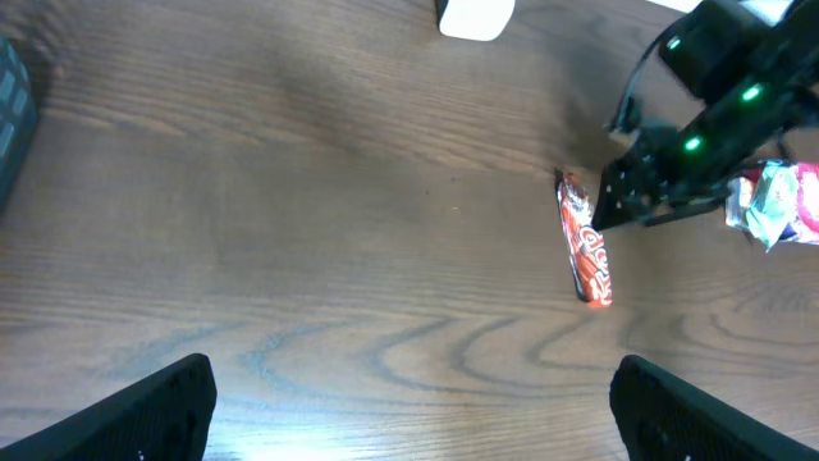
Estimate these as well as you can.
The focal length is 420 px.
[request] Looking at the picture, what's the actual width of the crinkled packet at (584,238)? Roughly is fine. Reply in plain English.
[reply] Side to side, the width of the crinkled packet at (584,238) is about 42mm.
[request] how long is the crinkled packet at (584,238)
Roughly is fine. Reply in plain English.
[reply] In the real world, the longest dimension of the crinkled packet at (584,238) is about 178mm.
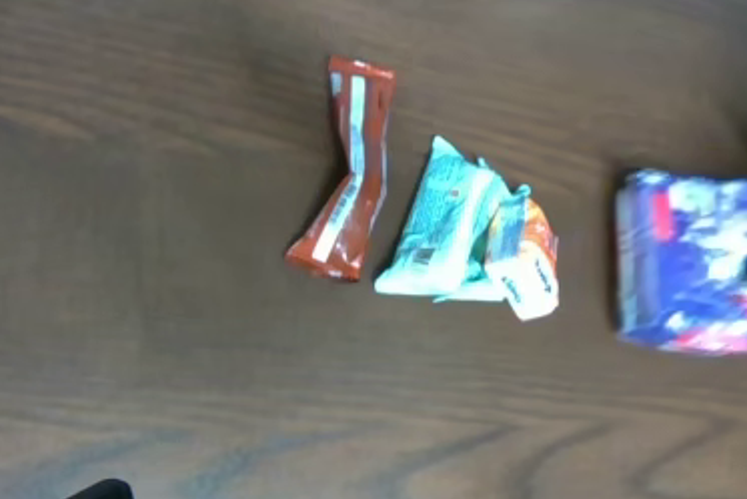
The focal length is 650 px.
[request] Looking at the picture, what's the actual width of the orange-and-white packet at (521,239)? Roughly is fine. Reply in plain English.
[reply] Side to side, the width of the orange-and-white packet at (521,239) is about 47mm.
